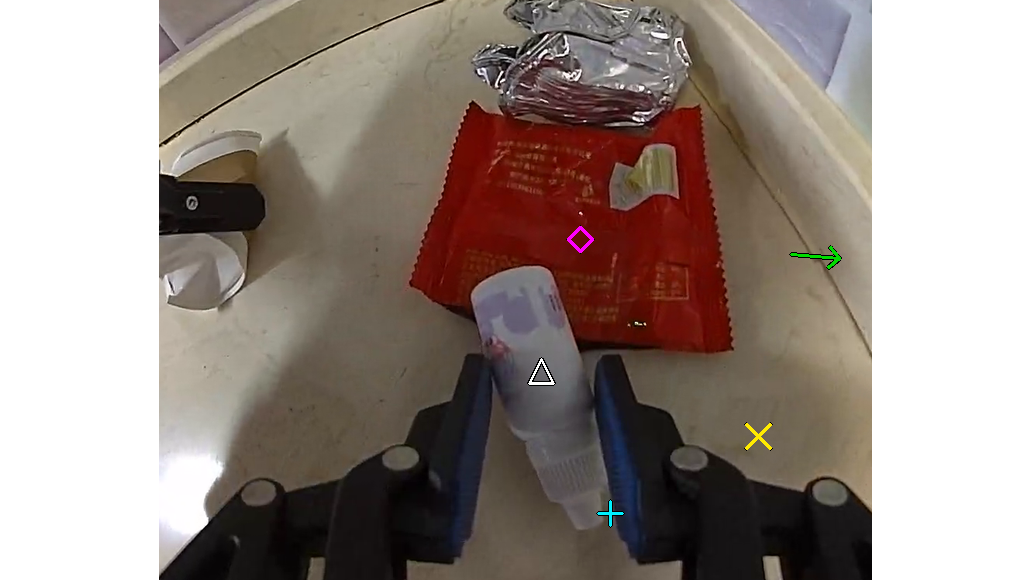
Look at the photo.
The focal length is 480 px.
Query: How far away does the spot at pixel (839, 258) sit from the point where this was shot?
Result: 123 millimeters
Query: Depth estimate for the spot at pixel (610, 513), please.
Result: 123 millimeters
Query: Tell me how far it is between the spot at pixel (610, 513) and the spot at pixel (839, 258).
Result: 103 millimeters
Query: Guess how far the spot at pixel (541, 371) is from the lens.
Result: 117 millimeters
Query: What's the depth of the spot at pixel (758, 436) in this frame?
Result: 120 millimeters
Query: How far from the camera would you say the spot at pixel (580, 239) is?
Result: 145 millimeters
